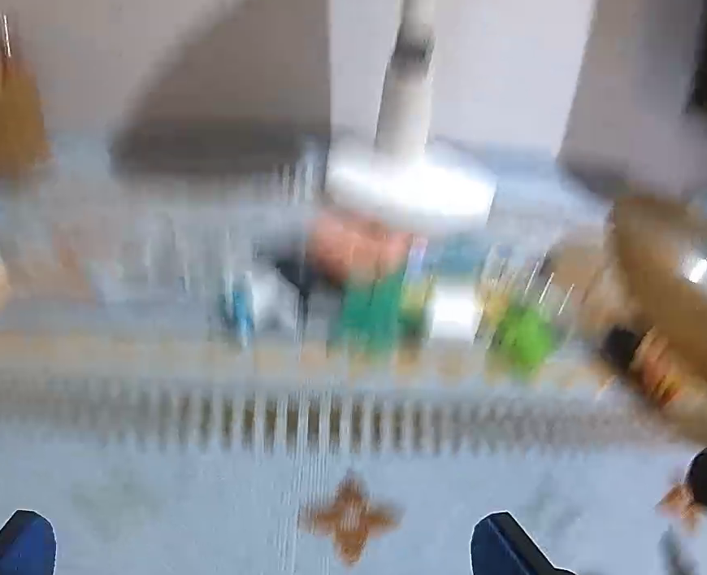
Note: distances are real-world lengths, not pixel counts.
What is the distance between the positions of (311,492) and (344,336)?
10.6cm

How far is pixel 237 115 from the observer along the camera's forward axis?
0.515m

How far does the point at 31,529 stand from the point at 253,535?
0.399 feet

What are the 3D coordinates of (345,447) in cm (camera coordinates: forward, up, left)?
(22.9, -7.5, 0.3)

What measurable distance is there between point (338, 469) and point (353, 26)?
17.00 inches

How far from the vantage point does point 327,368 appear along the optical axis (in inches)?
10.62

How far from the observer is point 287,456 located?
219 mm

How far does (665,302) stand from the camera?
1.068ft

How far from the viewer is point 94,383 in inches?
9.23

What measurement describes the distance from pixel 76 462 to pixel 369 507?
5.40 inches

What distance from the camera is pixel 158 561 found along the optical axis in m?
0.166

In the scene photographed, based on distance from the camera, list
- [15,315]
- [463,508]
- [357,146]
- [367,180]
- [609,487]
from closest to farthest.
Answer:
[463,508] < [609,487] < [15,315] < [367,180] < [357,146]

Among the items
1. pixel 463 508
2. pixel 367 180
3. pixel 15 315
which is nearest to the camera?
pixel 463 508

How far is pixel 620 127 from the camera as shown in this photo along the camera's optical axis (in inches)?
21.34

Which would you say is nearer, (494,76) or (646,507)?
(646,507)

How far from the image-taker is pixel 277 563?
0.578 feet

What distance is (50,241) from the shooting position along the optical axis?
1.106 feet

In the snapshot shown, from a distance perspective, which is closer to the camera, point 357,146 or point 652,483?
point 652,483

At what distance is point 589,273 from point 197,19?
0.441 metres

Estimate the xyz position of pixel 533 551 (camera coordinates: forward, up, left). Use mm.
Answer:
(88, -52, -40)

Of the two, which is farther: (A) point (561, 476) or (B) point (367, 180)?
(B) point (367, 180)

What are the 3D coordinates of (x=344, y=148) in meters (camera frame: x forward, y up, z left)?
(0.530, 0.151, 0.005)

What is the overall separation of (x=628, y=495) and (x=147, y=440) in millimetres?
256
